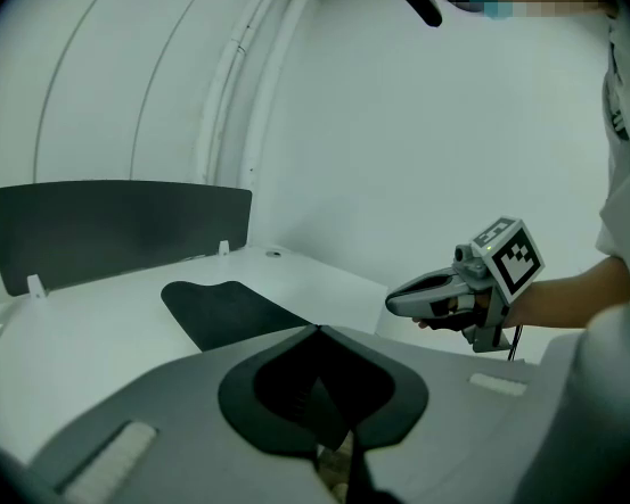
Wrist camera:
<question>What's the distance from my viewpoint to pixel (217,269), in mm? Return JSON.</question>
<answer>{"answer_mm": 511}</answer>
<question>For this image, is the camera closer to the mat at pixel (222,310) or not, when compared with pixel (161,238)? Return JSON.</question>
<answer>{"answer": true}</answer>
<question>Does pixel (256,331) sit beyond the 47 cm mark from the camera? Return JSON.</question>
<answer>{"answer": false}</answer>
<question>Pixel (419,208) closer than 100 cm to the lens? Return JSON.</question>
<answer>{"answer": true}</answer>
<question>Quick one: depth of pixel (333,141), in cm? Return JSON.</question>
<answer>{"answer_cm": 65.6}</answer>
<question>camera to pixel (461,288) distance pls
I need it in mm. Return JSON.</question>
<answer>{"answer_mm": 158}</answer>
